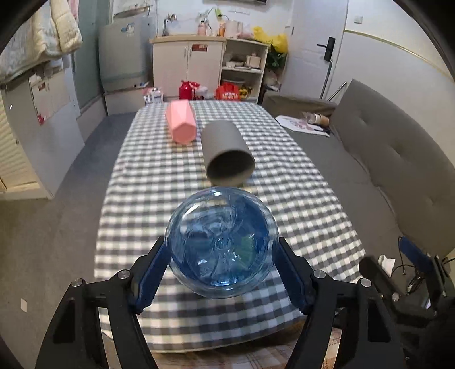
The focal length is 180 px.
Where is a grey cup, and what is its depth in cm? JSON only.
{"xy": [229, 163], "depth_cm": 28.3}
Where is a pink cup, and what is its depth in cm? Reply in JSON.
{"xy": [179, 111], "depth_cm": 31.0}
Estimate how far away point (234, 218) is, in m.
0.12
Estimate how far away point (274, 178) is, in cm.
28.7
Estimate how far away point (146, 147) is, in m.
0.31
